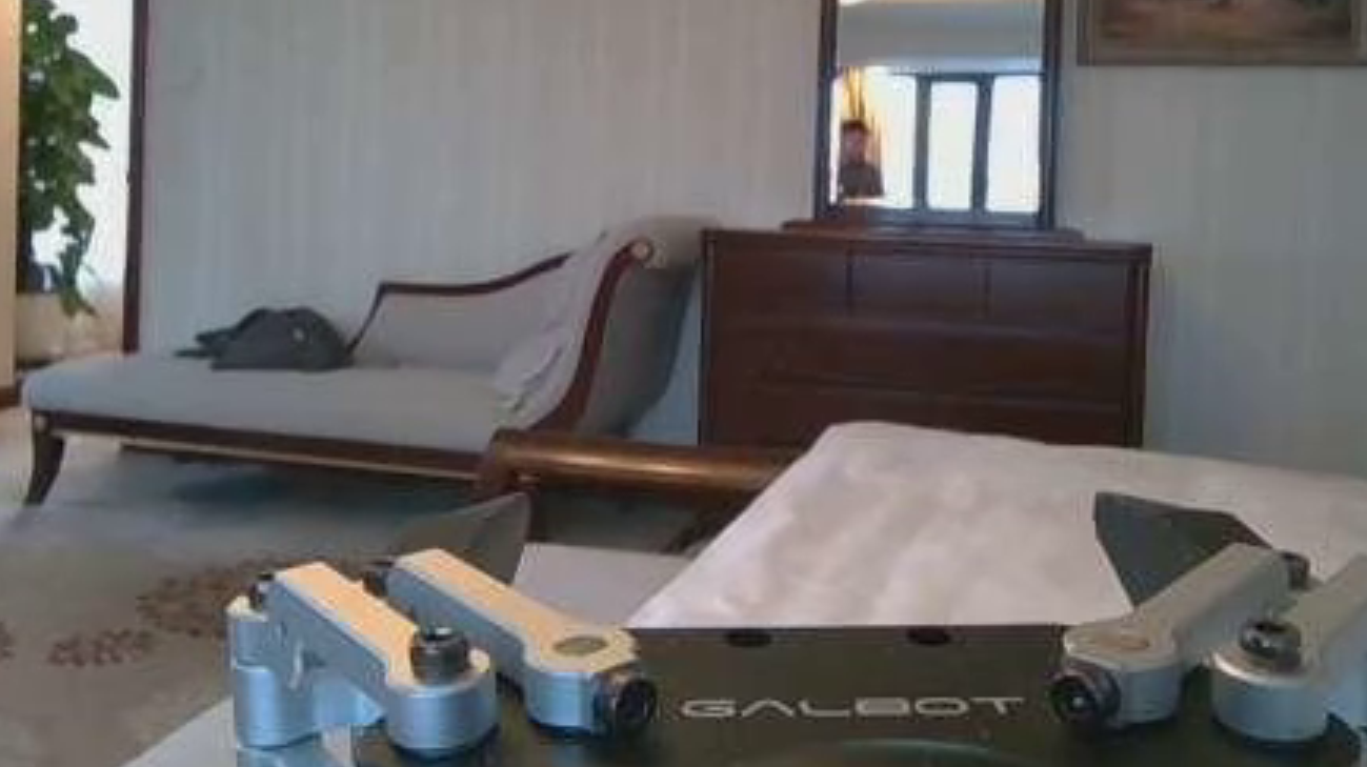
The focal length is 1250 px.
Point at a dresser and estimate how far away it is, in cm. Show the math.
Pixel: (964, 329)
Opposite edges: (705, 336), (1144, 336)
Size in pixels = 1144 − 705 = 439 px
True size ≈ 109.7 cm
Depth = focal length × true size ÷ size in pixels = 1250 × 109.7 ÷ 439 = 312.4 cm
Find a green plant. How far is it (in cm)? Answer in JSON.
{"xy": [64, 83], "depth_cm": 493.9}
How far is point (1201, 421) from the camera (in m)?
3.405
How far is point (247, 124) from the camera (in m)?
3.995
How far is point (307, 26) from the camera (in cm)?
394.8
